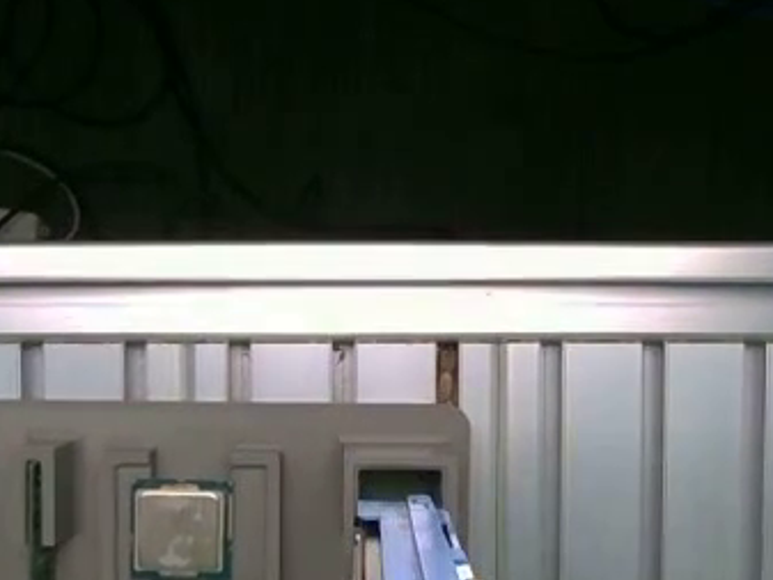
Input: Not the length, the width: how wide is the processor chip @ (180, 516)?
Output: 0.03 metres.
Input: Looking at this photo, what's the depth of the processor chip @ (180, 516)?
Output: 0.33 metres.
